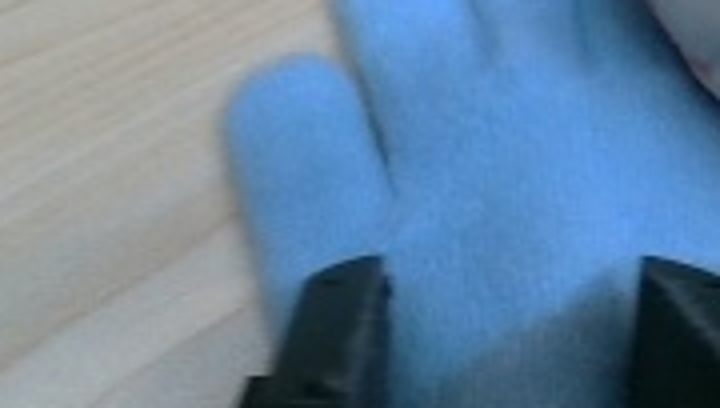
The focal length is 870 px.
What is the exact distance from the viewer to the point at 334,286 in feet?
0.301

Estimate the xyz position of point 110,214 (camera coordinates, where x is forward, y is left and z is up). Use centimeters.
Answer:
(12.9, 3.6, -0.2)

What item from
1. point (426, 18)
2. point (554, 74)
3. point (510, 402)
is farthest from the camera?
point (426, 18)

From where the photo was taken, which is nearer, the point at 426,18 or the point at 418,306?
the point at 418,306

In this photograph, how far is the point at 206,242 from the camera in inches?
4.96

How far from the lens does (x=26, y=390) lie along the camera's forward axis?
0.117 meters

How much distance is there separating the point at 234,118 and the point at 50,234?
3.1cm

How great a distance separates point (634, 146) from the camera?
10.3 centimetres

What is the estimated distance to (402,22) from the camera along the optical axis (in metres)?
0.137

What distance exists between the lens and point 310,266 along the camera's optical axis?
0.111m

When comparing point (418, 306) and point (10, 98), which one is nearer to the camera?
point (418, 306)

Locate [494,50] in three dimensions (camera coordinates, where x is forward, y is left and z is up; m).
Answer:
(0.119, -0.019, 0.021)

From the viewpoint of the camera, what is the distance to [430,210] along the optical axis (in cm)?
10.3

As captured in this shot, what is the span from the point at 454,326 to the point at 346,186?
0.028 meters

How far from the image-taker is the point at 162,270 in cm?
12.5

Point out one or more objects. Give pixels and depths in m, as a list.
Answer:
- blue knit glove [530,166]: 0.103 m

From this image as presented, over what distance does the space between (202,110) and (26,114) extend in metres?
0.027
